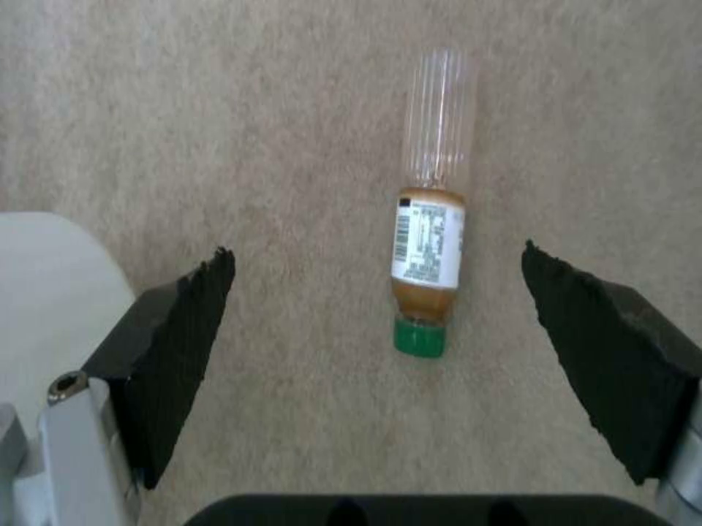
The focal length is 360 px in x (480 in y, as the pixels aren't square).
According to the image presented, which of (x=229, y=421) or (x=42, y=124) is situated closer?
(x=229, y=421)

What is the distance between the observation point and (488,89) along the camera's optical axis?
27.5 cm

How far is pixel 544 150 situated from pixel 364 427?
223 mm

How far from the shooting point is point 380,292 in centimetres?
31.6

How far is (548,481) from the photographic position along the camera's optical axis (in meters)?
0.261

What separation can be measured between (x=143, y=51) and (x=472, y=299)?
0.435m

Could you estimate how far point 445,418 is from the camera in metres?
0.289

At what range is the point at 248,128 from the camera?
0.381m

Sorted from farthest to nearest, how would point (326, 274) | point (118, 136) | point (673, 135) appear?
point (118, 136)
point (326, 274)
point (673, 135)

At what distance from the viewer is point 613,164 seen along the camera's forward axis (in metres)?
0.245

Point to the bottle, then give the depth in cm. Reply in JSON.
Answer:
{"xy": [431, 241], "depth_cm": 25.0}

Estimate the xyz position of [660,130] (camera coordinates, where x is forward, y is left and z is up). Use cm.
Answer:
(23.5, -20.1, 6.1)

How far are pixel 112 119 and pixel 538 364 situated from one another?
1.714 feet

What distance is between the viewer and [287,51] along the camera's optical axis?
358mm

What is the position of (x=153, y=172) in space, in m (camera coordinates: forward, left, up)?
(0.433, 0.243, 0.076)

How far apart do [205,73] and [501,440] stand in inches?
15.94

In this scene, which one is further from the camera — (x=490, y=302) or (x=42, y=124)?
(x=42, y=124)

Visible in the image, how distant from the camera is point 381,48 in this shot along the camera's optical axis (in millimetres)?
312
